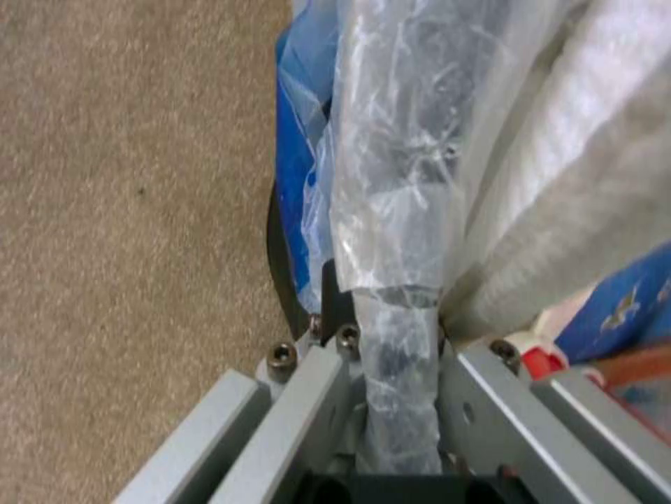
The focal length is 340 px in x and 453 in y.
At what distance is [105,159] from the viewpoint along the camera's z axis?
0.281 meters

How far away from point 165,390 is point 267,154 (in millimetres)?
183

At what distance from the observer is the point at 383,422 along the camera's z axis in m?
0.094

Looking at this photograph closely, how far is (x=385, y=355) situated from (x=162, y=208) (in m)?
0.266

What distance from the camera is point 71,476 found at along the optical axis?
10.53 inches

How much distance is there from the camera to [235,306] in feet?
1.034

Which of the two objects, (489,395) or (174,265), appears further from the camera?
(174,265)

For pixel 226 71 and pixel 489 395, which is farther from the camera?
pixel 226 71

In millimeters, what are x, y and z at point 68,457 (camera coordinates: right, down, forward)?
(-212, 121, 267)

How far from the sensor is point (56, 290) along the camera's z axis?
0.872 feet

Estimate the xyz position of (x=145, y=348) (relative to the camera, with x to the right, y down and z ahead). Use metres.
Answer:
(-0.161, 0.060, 0.288)

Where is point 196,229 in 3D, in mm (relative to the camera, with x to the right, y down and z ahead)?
(-125, -17, 305)

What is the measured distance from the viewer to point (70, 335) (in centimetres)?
26.9

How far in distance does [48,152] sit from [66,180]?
0.020 m

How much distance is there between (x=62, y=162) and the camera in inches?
10.58

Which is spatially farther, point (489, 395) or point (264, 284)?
point (264, 284)

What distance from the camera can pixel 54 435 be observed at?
0.264m

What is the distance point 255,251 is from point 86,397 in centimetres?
16.2

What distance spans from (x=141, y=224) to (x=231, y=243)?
7.6cm

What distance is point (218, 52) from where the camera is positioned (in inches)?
12.30

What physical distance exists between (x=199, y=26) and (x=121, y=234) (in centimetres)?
15.4
